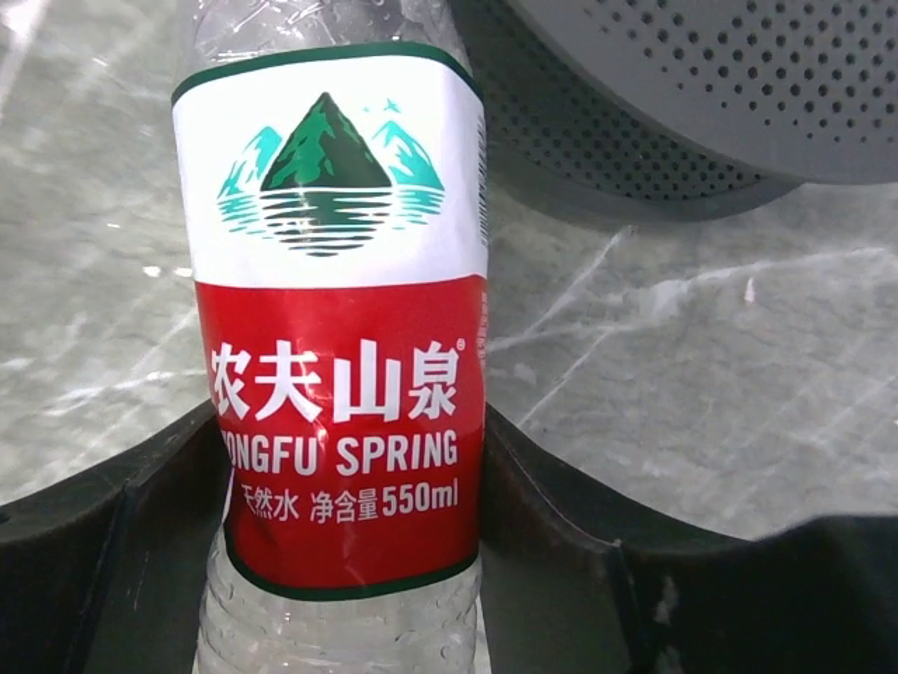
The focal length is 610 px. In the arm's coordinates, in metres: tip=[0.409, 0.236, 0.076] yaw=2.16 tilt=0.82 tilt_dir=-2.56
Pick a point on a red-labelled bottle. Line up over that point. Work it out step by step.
Red-labelled bottle: at (333, 407)
Going straight down, the gripper lands at: (346, 410)
Error right in the picture ≈ 0.000 m
Error up in the picture ≈ 0.009 m
Picture right, in the arm's axes = (cos(yaw), sin(yaw)) = (cos(2.16), sin(2.16)) = (-0.556, 0.831)
Picture up, in the arm's axes = (-sin(yaw), cos(yaw)) = (-0.831, -0.556)
Move = error right × picture right + error up × picture up = 0.000 × (-0.556, 0.831) + 0.009 × (-0.831, -0.556) = (-0.007, -0.005) m
Goal = tip + move = (0.409, 0.236) + (-0.007, -0.005) = (0.402, 0.231) m
Distance to move = √((-0.007)² + (-0.005)²) = 0.009 m
Lined up to begin with (within 0.02 m)? 0.009 < 0.02, so yes
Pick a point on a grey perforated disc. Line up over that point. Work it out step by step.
Grey perforated disc: at (719, 84)
Going straight down, the gripper lands at: (346, 410)
Error right in the picture ≈ 0.086 m
Error up in the picture ≈ 0.077 m
Picture right, in the arm's axes = (cos(yaw), sin(yaw)) = (cos(2.16), sin(2.16)) = (-0.556, 0.831)
Picture up, in the arm's axes = (-sin(yaw), cos(yaw)) = (-0.831, -0.556)
Move = error right × picture right + error up × picture up = 0.086 × (-0.556, 0.831) + 0.077 × (-0.831, -0.556) = (-0.112, 0.029) m
Goal = tip + move = (0.409, 0.236) + (-0.112, 0.029) = (0.297, 0.265) m
Distance to move = √((-0.112)² + 0.029²) = 0.116 m
Lined up to begin with (within 0.02 m)? 0.116 ≥ 0.02, so no
